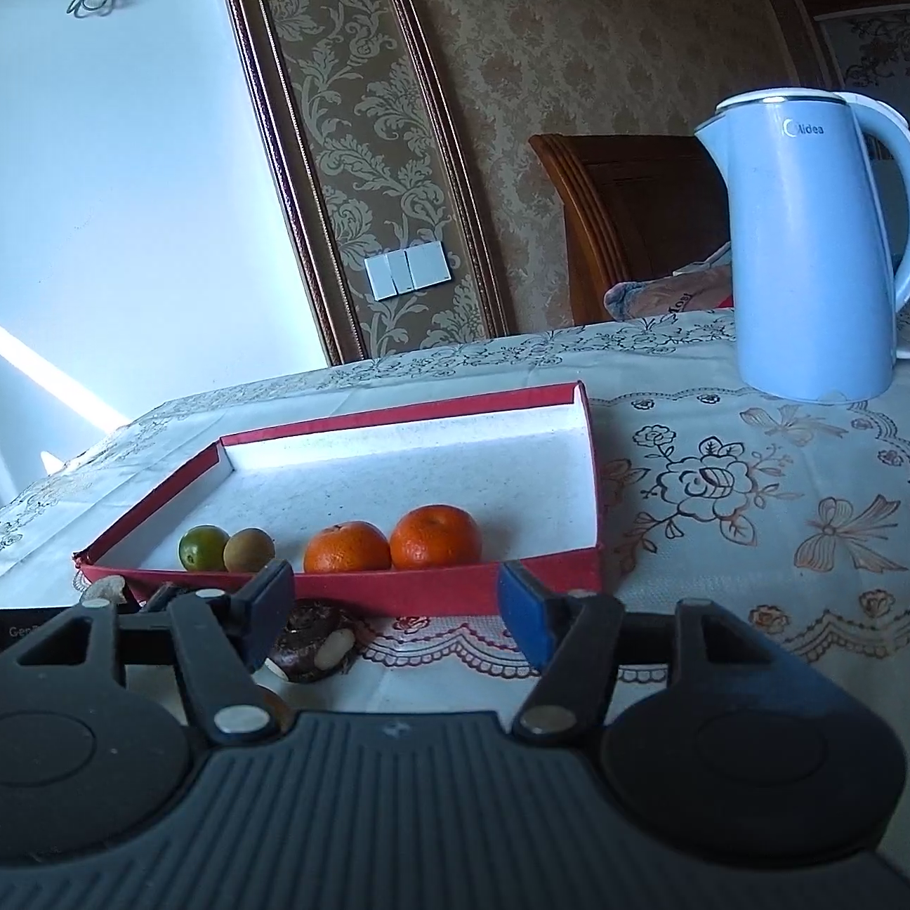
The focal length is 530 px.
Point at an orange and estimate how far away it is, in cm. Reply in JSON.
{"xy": [436, 534], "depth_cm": 24.0}
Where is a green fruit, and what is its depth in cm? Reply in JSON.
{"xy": [201, 547], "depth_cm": 29.6}
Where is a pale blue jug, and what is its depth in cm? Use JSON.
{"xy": [818, 293], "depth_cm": 27.1}
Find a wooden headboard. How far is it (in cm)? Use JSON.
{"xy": [642, 201], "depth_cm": 115.6}
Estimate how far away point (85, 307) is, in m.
0.913
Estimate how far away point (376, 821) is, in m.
0.041
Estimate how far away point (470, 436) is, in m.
0.386
